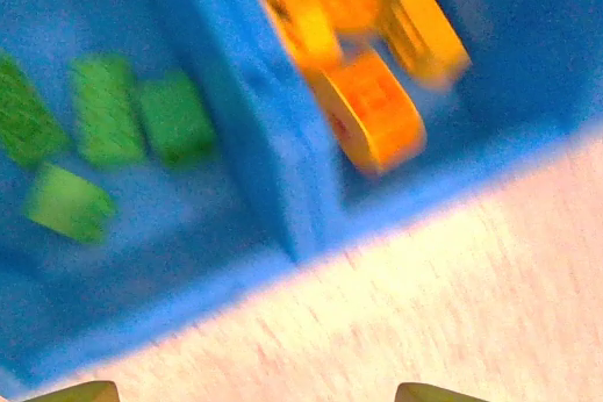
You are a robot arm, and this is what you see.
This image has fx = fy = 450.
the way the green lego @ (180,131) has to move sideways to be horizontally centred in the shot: right.
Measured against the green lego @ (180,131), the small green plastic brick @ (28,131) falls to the left in the image.
